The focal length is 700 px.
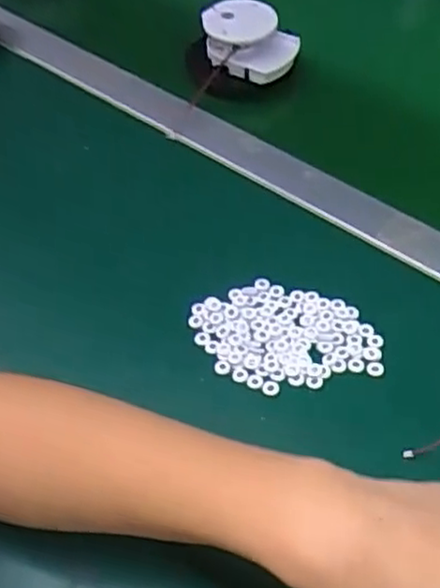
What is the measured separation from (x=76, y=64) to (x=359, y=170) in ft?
0.918

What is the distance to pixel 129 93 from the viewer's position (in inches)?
25.81

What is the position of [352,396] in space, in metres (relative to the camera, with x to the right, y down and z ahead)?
(0.085, 0.065, 0.441)

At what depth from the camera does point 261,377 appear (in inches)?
17.90

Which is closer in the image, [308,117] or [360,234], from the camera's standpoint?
[360,234]

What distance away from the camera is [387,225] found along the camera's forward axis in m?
0.526

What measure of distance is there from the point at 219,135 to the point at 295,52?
0.110m

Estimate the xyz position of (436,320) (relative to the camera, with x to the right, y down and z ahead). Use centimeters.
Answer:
(14.7, 1.8, 47.1)

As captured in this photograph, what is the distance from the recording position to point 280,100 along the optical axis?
61.5cm

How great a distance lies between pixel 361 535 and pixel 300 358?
0.670 feet

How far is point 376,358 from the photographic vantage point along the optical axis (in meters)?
0.456

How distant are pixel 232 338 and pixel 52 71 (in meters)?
0.354

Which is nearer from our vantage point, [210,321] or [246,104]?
[210,321]

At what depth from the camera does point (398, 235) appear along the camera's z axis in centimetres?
52.1

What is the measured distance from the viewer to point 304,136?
627mm

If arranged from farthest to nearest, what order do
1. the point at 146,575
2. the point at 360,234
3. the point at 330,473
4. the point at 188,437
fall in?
the point at 360,234 > the point at 146,575 > the point at 188,437 > the point at 330,473

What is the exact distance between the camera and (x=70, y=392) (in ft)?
1.173

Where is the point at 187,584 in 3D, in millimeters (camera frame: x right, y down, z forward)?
(-18, 161, 373)

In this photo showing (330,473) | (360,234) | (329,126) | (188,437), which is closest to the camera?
(330,473)

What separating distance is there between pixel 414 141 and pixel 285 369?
0.257 meters

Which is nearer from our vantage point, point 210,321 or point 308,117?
point 210,321

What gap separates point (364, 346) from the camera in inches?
18.17

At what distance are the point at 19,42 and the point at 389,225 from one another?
16.33 inches
